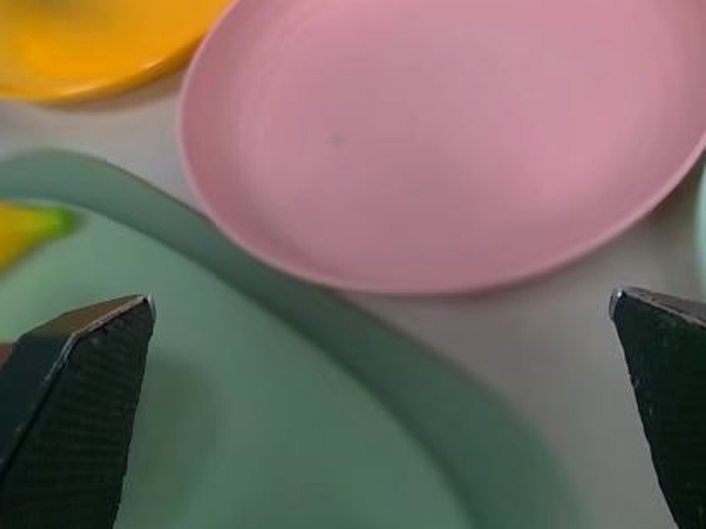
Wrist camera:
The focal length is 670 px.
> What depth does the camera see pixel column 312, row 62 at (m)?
0.288m.
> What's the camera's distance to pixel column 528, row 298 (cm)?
21.4cm.
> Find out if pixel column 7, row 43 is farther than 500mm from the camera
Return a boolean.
False
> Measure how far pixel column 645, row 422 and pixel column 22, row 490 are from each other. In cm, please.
7.9cm.
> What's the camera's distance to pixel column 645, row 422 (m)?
0.095m.
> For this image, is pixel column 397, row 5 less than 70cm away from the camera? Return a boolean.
True
